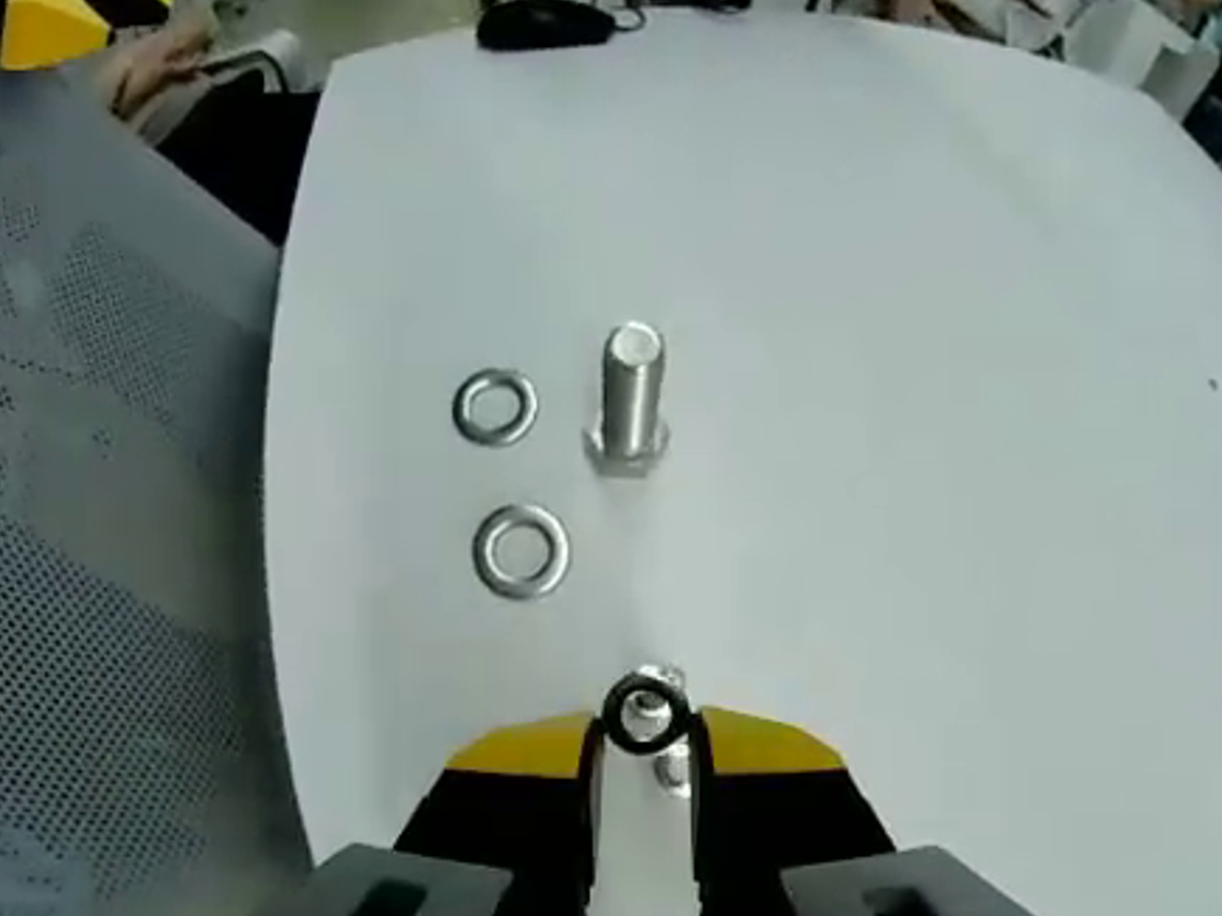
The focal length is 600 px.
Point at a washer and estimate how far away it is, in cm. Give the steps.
Location: (518, 515)
Edges: (473, 552), (568, 552)
Apparent size = 568 - 473 = 95 px
Real size ≈ 3.6 cm
Depth = focal length * real size / apparent size = 600 * 3.6 / 95 = 22.7 cm
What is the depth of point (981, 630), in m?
0.209
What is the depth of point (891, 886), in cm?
5.0
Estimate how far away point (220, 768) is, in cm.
17.6
